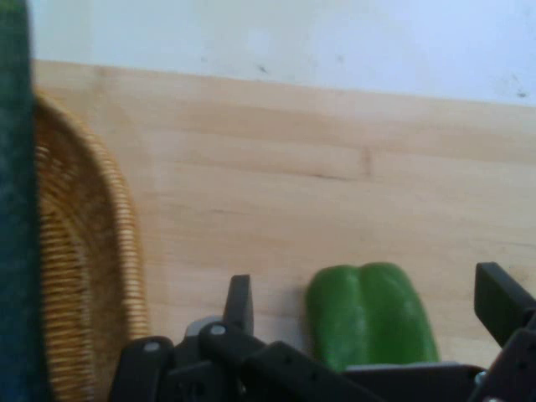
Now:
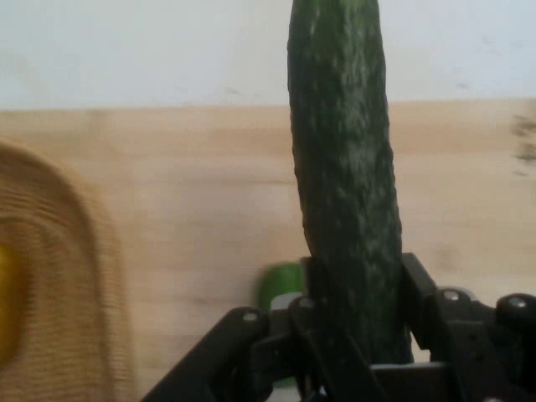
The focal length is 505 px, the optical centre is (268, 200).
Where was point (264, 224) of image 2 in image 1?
[303, 223]
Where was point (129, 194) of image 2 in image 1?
[142, 171]
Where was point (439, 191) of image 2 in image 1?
[509, 206]
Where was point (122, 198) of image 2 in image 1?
[133, 174]
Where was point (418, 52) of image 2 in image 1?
[485, 54]
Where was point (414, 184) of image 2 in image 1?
[482, 196]
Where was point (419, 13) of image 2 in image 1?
[486, 15]
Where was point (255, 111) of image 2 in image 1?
[300, 95]
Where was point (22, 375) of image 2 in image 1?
out of view
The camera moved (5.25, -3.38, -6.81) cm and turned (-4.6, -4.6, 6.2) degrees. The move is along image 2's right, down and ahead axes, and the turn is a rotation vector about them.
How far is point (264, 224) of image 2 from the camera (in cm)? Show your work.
In image 1: (303, 223)
Lens distortion: small
With the camera's turn undone = (303, 223) rotated by (4.6, 4.6, -6.2) degrees = (344, 176)
Parallax in x = 344 − 264 = 80 px
Pixels from centre = 344 − 268 = 76 px
Depth = (focal length × move right − pixels from centre × move ahead) ÷ parallax = (505 × 5.25 − 76 × (-6.81)) ÷ 80 = (2651.25 − (-517.56)) ÷ 80 = 3168.81 ÷ 80 = 39.6 cm
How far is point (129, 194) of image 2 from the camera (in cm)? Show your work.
In image 1: (142, 171)
Lens distortion: small
With the camera's turn undone = (142, 171) rotated by (4.6, 4.6, -6.2) degrees = (179, 142)
Parallax in y = 142 − 194 = -52 px
Pixels from centre = 142 − 200 = -58 px
Depth = (focal length × move down − pixels from centre × move ahead) ÷ parallax = (505 × (-3.38) − (-58) × (-6.81)) ÷ (-52) = (-1706.9 − 394.98) ÷ (-52) = -2101.88 ÷ (-52) = 40.4 cm
